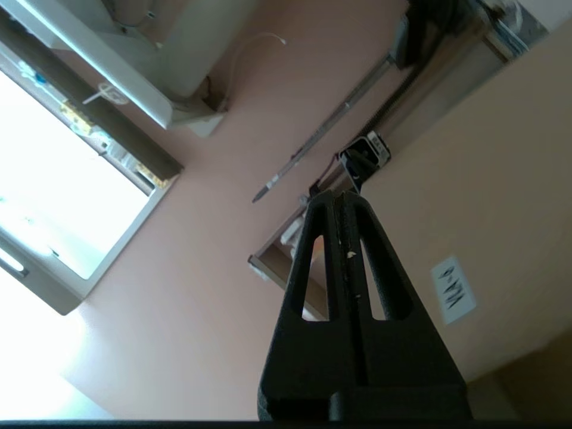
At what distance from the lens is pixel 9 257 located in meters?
1.723

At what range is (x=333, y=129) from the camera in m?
1.372

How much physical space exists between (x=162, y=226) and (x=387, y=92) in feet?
3.431

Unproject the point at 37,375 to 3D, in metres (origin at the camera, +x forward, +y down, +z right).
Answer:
(2.019, 0.826, -1.276)

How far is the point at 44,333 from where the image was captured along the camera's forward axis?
1948mm

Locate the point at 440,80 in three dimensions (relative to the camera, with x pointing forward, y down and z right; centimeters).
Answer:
(118.9, -42.7, 49.1)

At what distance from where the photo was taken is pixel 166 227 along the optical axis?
1.645 metres

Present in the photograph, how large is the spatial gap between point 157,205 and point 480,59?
4.271 ft

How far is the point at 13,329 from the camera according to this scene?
1.941m

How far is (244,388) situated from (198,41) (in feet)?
4.892

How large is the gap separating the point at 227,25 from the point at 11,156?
1.215m

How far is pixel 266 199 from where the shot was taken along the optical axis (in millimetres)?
1506

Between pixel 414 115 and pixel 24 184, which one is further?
pixel 24 184

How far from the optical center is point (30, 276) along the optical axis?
1.760m

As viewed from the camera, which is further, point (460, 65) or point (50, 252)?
point (50, 252)

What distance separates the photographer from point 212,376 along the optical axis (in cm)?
183.1
